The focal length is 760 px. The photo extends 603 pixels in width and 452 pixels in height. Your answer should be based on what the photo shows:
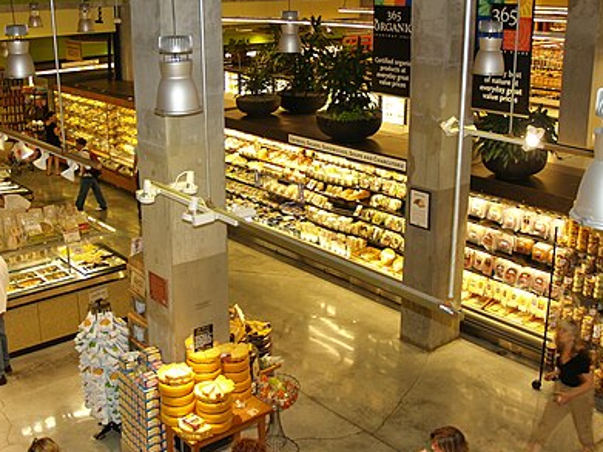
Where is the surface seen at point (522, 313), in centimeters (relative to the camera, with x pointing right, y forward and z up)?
(259, 911, -103)

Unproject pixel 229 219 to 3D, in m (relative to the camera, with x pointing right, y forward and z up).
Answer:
(-0.47, 4.90, 0.04)

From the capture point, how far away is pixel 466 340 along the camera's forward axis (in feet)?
30.6

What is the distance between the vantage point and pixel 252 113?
40.0ft

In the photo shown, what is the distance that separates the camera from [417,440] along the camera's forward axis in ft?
23.9

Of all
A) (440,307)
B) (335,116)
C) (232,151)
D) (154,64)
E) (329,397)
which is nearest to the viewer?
(440,307)

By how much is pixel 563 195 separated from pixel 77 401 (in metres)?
5.49

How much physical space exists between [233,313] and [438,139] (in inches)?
114

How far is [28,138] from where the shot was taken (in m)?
6.98

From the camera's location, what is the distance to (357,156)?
9.96 meters

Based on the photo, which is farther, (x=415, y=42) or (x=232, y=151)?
(x=232, y=151)

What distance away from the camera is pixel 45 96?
20.3 metres

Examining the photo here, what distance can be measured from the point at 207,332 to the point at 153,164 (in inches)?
64.3

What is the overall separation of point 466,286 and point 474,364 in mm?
1219

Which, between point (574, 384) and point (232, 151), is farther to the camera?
point (232, 151)

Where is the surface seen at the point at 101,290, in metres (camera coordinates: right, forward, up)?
(-1.96, 7.37, -0.63)

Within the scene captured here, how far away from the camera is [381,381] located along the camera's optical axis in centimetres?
833

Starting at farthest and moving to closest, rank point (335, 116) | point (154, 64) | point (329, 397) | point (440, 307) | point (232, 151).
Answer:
point (232, 151), point (335, 116), point (329, 397), point (154, 64), point (440, 307)

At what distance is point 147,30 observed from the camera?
248 inches

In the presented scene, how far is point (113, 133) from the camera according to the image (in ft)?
55.3

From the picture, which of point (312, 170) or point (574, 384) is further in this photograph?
point (312, 170)

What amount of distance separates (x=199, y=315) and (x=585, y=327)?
3.87m

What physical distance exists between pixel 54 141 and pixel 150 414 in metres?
11.9
